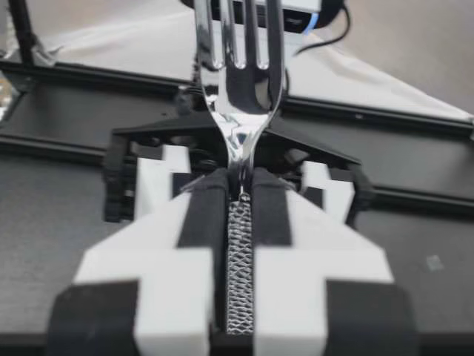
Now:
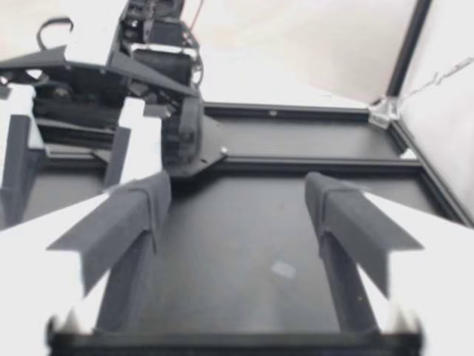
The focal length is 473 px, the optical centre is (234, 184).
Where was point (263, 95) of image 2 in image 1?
[349, 87]
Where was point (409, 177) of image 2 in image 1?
out of view
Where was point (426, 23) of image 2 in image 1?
out of view
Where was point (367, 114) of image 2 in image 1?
[469, 130]
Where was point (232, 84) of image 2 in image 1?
[315, 68]
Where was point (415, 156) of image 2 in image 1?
out of view
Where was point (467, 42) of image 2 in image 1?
out of view
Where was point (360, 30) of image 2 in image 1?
out of view
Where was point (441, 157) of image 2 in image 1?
out of view
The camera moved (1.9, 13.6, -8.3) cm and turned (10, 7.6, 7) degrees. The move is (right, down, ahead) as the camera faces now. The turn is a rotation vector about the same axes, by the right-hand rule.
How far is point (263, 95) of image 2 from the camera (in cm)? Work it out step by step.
Same point in image 1: (349, 87)
Lens distortion: small
Without the rotation = (349, 87) rotated by (-10, -7.6, -7) degrees = (275, 163)
Disparity in y = 163 - 95 = 68 px
Pixels from centre = 163 - 184 = -21 px
Depth = (focal length * move down - pixels from centre * move ahead) / disparity = (473 * 13.6 - (-21) * (-8.3)) / 68 = (6432.8 - 174.3) / 68 = 6258.5 / 68 = 92.0 cm
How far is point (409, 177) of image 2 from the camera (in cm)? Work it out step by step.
Same point in image 1: out of view, so can't triangulate
Depth by eye: about 74.7 cm
